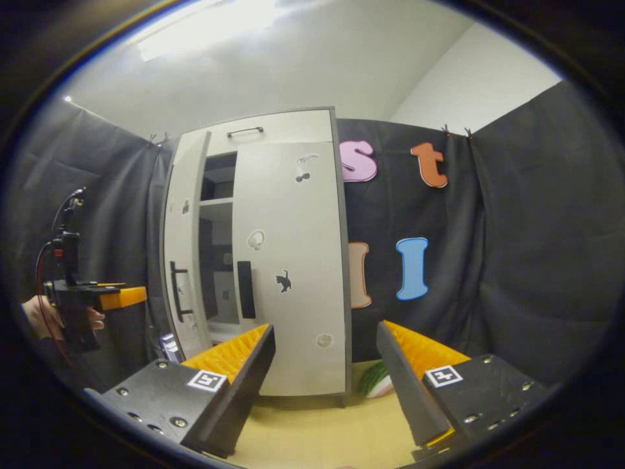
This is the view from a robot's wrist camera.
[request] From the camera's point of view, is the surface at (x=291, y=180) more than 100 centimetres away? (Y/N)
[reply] N
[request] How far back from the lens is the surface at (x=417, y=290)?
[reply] It's about 88.2 centimetres away.
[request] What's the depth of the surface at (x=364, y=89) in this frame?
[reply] About 173.3 centimetres.
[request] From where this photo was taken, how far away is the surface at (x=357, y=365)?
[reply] Estimated at 81.0 centimetres.
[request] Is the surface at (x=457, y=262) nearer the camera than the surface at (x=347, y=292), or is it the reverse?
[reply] The surface at (x=347, y=292), I think.
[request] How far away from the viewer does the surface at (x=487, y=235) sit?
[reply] Close to 83.4 centimetres.
